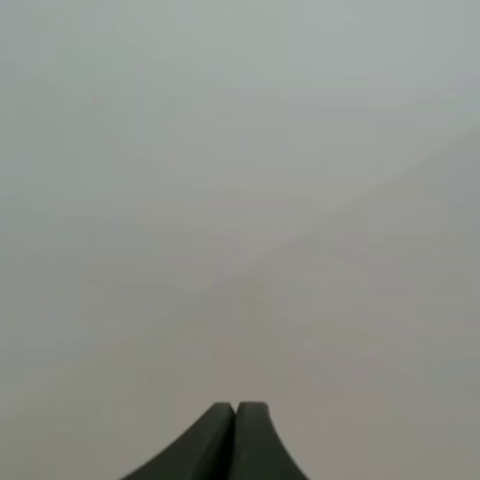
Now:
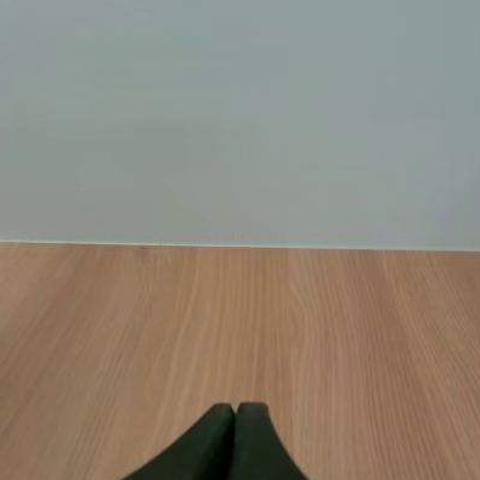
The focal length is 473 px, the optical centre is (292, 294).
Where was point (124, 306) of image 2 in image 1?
out of view
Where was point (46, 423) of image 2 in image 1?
out of view
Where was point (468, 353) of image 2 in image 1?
out of view
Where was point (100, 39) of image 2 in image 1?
[90, 442]
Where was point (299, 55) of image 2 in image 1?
hidden
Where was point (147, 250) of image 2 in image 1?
out of view
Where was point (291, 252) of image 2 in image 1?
out of view
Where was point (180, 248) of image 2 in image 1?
out of view
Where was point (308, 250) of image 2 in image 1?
out of view
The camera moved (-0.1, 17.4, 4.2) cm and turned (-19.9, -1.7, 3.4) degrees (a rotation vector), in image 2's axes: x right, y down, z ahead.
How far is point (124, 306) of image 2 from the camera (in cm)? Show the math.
Match in image 1: out of view, so can't triangulate
Depth ≈ 35.5 cm
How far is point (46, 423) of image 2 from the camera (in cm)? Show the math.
Match in image 1: out of view, so can't triangulate
Depth ≈ 26.6 cm
